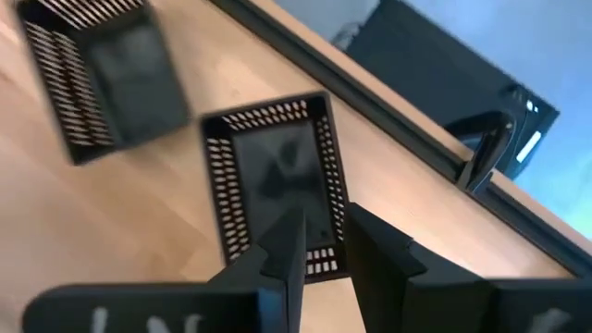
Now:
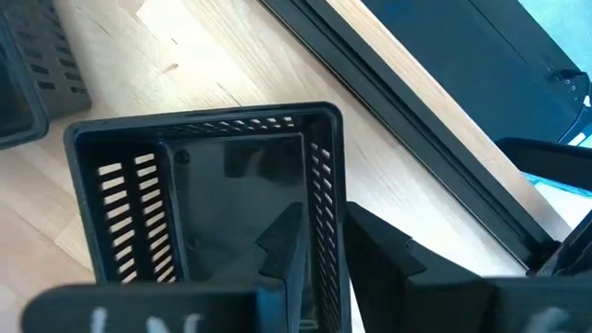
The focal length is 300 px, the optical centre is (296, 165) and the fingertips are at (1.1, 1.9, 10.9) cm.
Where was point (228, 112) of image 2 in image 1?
[265, 100]
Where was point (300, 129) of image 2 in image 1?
[309, 114]
